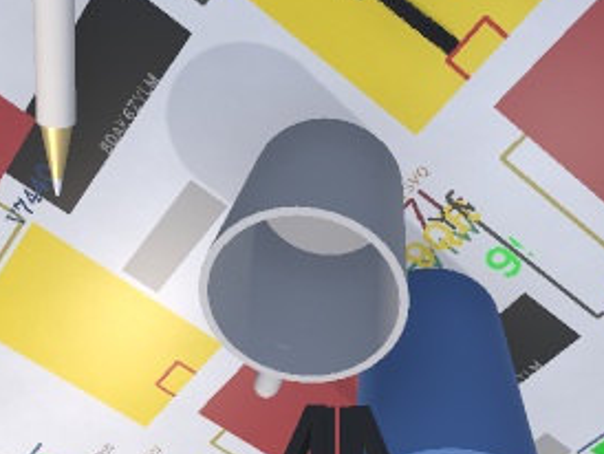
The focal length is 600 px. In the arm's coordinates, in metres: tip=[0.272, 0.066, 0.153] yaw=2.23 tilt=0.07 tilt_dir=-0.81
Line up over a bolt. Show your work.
Bolt: pixel (400, 5)
Where the gripper would land: (357, 224)
Gap right in the picture ~ 0.011 m
Gap up in the picture ~ 0.056 m
Picture right, in the arm's axes = (cos(yaw), sin(yaw)) = (cos(2.23), sin(2.23)) = (-0.612, 0.790)
Picture up, in the arm's axes = (-sin(yaw), cos(yaw)) = (-0.790, -0.612)
Move = gap right * picture right + gap up * picture up = 0.011 * (-0.612, 0.790) + 0.056 * (-0.790, -0.612) = (-0.051, -0.026) m
Goal = tip + move = (0.272, 0.066) + (-0.051, -0.026) = (0.221, 0.040) m
Distance to move = sqrt((-0.051)**2 + (-0.026)**2) = 0.057 m
Already lined up (within 0.02 m)? 0.057 >= 0.02, so no
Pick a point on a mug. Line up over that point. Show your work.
Mug: pixel (311, 267)
Where the gripper would land: (357, 224)
Gap right in the picture ~ -0.024 m
Gap up in the picture ~ -0.061 m
Picture right, in the arm's axes = (cos(yaw), sin(yaw)) = (cos(2.23), sin(2.23)) = (-0.612, 0.790)
Picture up, in the arm's axes = (-sin(yaw), cos(yaw)) = (-0.790, -0.612)
Move = gap right * picture right + gap up * picture up = -0.024 * (-0.612, 0.790) + (-0.061) * (-0.790, -0.612) = (0.063, 0.018) m
Goal = tip + move = (0.272, 0.066) + (0.063, 0.018) = (0.335, 0.084) m
Distance to move = sqrt(0.063**2 + 0.018**2) = 0.066 m
Already lined up (within 0.02 m)? 0.066 >= 0.02, so no
